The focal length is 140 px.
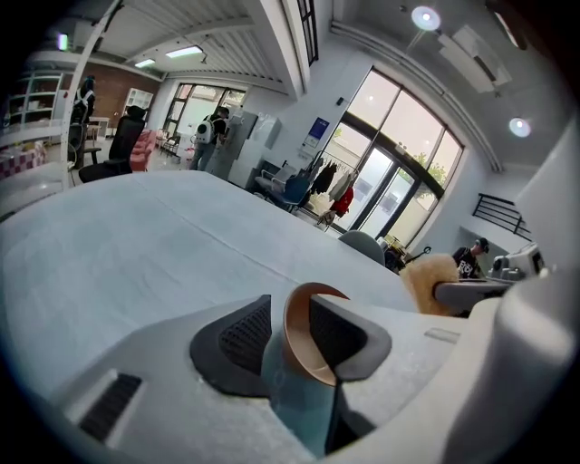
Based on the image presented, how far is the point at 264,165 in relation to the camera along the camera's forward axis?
291.7 cm

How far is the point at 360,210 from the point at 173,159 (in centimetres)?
561.2

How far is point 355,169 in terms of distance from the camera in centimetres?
295.5

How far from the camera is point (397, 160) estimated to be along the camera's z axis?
111.14 inches

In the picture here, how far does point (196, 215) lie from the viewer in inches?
9.56

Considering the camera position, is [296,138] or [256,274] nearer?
[256,274]

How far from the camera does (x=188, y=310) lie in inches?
4.49

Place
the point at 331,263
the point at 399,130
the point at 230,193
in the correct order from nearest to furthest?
1. the point at 331,263
2. the point at 230,193
3. the point at 399,130

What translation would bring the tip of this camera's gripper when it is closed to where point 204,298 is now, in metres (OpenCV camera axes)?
(-0.108, 0.029, 0.025)

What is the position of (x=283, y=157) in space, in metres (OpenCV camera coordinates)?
(-0.163, -1.698, 3.032)

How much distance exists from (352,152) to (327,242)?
3506mm

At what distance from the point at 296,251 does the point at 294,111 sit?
3660 millimetres

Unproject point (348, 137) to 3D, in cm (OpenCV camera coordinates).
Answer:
(145.1, -227.3, 288.2)

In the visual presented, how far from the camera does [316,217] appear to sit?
11.893 feet

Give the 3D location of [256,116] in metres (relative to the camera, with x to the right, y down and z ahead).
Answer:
(-0.744, -2.455, 2.451)

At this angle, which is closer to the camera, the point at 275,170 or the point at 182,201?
the point at 182,201

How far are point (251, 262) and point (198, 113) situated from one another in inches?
215.25

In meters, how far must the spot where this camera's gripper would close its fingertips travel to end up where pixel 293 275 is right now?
0.134

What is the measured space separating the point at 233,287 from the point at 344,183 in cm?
304.4

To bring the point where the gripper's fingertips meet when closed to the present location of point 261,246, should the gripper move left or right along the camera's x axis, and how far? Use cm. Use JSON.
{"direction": "left", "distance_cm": 6.5}

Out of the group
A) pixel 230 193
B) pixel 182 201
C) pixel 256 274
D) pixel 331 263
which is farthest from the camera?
pixel 230 193

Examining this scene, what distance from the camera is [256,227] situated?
12.55 inches

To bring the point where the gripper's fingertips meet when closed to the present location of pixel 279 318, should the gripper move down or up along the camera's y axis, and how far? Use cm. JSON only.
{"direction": "down", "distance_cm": 6.5}

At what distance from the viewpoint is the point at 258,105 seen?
2694 mm

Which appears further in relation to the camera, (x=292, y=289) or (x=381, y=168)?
(x=381, y=168)

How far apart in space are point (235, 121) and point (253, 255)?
3558 mm

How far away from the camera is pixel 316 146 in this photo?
2839mm
